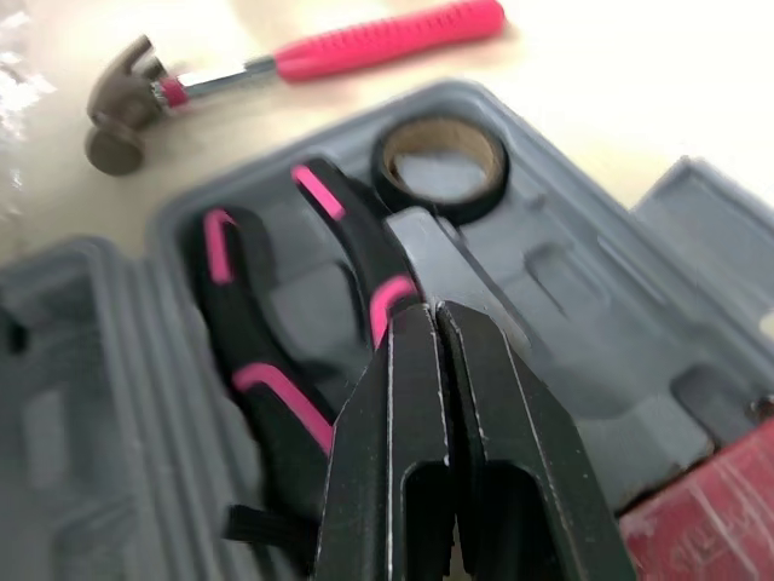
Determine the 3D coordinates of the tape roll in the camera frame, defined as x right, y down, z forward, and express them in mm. (13, -52, 154)
